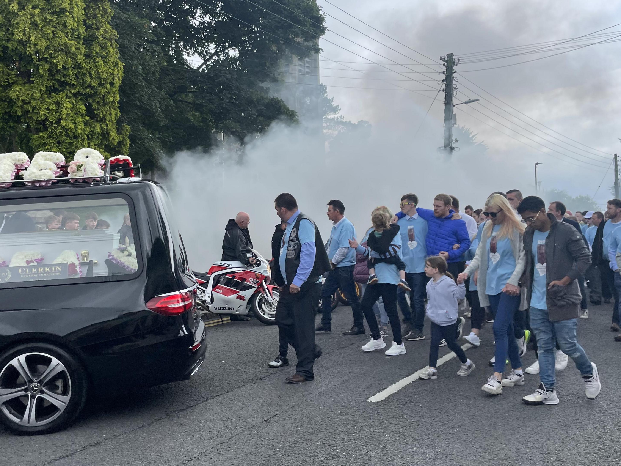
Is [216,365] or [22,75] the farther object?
[22,75]

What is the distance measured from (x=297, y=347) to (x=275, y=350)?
1.58 m

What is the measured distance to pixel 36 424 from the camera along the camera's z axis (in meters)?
4.56

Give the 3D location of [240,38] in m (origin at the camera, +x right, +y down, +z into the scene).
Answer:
(-3.46, -9.55, 31.48)

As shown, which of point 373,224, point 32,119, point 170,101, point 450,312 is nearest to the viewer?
point 450,312

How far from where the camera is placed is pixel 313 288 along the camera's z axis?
20.6 feet

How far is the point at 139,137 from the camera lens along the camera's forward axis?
23.7 meters

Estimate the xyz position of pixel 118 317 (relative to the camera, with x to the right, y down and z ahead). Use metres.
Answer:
(-1.40, 0.62, 4.62)

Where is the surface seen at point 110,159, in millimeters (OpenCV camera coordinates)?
(-1754, -639, 5547)

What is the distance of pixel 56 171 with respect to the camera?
507 cm

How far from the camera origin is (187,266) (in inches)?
229

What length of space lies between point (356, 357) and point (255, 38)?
2686cm

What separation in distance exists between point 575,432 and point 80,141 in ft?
60.4

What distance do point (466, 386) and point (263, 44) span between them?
1101 inches

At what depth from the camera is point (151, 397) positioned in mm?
5482

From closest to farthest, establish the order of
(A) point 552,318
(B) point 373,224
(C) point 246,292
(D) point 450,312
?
1. (A) point 552,318
2. (D) point 450,312
3. (B) point 373,224
4. (C) point 246,292

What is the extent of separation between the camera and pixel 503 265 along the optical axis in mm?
5983

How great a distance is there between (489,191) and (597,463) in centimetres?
3695

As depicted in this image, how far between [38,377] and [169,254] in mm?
1295

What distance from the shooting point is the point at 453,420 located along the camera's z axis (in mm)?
4829

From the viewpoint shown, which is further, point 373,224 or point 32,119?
point 32,119

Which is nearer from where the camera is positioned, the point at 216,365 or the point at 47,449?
the point at 47,449

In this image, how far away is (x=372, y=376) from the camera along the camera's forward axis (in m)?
6.25
